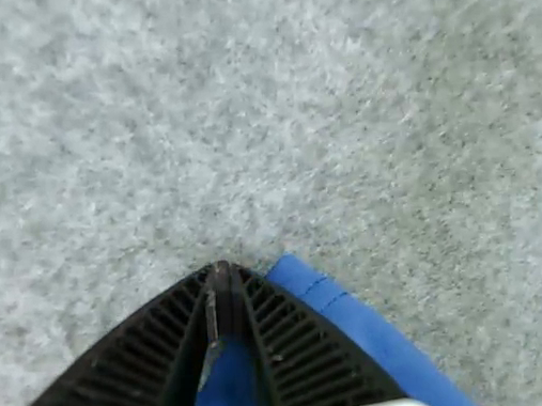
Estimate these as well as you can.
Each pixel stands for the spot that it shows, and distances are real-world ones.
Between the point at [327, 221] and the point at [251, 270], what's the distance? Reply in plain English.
Best guess: 24 mm.
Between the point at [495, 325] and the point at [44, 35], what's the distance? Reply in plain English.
Best guess: 144 mm.
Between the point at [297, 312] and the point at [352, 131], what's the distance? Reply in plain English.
Best guess: 48 mm.
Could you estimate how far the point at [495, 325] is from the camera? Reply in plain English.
That's 150 mm.
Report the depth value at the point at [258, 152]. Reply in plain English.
117 mm, roughly.
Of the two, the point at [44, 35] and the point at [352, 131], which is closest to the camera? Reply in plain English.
The nearer one is the point at [44, 35].
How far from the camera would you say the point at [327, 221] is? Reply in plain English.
That's 127 mm.
